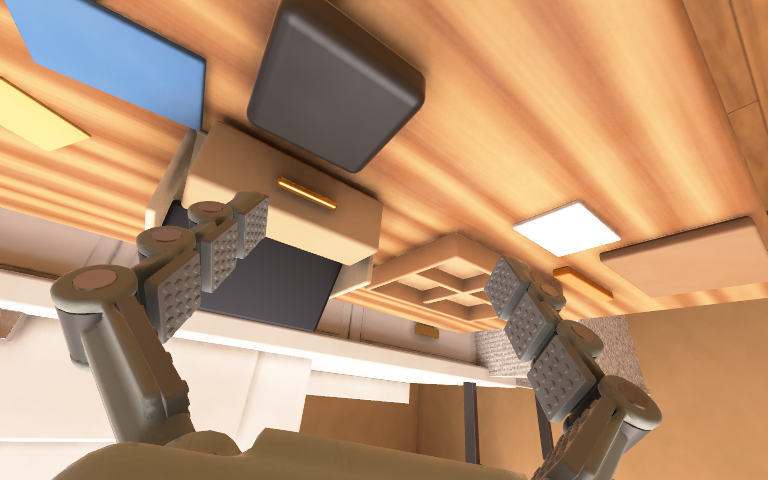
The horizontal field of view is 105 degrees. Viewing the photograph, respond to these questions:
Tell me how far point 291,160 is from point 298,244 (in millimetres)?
71

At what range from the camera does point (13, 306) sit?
0.618 metres

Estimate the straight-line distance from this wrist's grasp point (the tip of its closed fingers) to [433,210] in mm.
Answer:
166

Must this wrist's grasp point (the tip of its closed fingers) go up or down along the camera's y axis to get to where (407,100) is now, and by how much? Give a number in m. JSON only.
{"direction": "up", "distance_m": 0.079}

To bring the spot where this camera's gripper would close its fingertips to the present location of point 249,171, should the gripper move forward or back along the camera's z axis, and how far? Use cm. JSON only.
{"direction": "forward", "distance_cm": 6.2}

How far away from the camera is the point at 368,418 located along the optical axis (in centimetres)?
269.6

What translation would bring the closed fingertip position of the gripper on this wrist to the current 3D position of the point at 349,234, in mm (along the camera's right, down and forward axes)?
(-29, -7, 97)

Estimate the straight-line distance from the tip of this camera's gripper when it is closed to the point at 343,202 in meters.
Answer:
0.115

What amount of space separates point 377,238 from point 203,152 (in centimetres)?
14.4

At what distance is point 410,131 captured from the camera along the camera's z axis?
0.710 feet

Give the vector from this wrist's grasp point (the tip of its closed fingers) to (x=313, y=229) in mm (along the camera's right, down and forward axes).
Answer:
(-55, -11, 83)

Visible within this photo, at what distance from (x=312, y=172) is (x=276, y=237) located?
0.063 m

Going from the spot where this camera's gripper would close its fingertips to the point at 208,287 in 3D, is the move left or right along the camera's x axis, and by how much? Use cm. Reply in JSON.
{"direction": "left", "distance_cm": 6.2}

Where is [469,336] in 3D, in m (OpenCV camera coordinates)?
(0.443, 0.500, 1.542)

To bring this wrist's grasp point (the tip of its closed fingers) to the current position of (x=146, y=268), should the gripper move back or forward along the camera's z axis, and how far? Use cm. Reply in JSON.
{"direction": "back", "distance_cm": 6.9}

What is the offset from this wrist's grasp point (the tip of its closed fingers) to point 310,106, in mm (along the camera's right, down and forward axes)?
(-42, -80, 22)

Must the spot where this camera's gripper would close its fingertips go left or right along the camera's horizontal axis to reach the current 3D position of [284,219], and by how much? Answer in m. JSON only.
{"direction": "left", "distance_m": 0.074}

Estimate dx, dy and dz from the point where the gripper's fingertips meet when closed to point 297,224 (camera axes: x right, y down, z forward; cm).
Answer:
(-6.6, -1.4, 7.8)

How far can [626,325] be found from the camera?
1.514 m

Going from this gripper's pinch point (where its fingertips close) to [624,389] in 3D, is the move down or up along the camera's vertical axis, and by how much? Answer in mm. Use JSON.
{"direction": "down", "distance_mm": 40}
